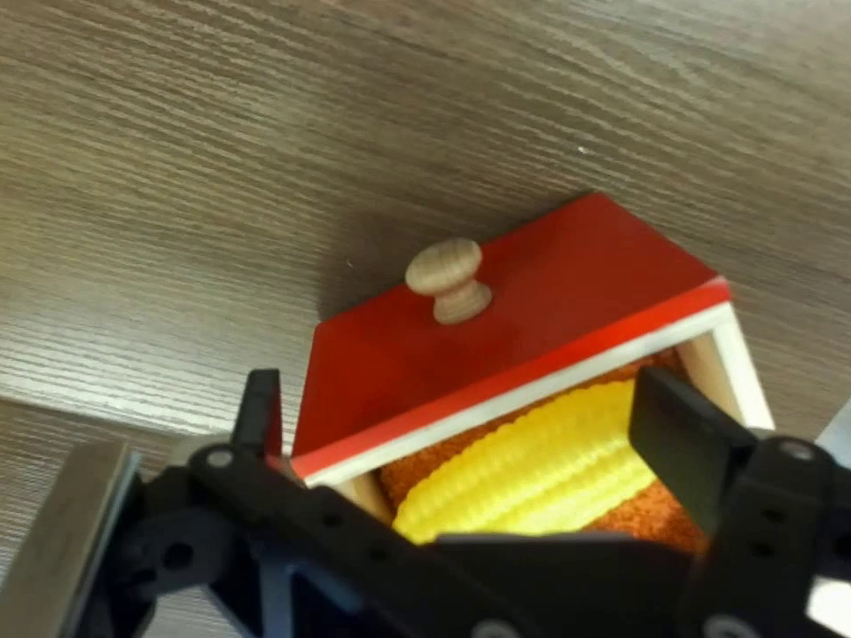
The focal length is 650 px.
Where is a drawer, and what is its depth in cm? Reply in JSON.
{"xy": [519, 319], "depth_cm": 17.9}
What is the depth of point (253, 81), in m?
0.217
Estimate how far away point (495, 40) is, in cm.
21.0
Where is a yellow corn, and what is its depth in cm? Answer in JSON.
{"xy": [535, 462], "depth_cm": 18.1}
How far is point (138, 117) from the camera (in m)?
0.223
